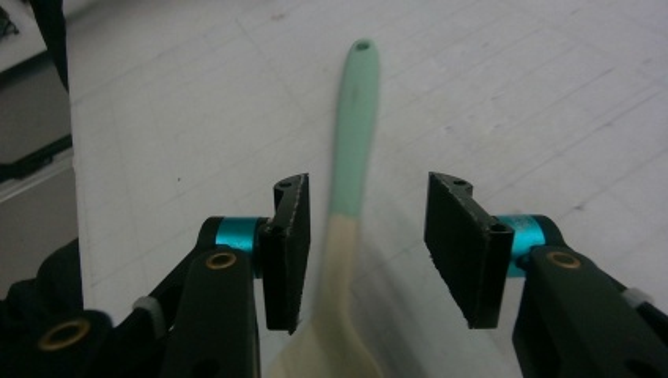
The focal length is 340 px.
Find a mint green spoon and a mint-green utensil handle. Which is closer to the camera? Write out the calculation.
Mint green spoon: at (325, 352), depth ≈ 11.2 cm
Mint-green utensil handle: at (358, 92), depth ≈ 16.8 cm
Comparison: 11.2 < 16.8
Answer: mint green spoon
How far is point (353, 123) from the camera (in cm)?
15.9
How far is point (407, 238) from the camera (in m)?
0.125
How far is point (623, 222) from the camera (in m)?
0.112
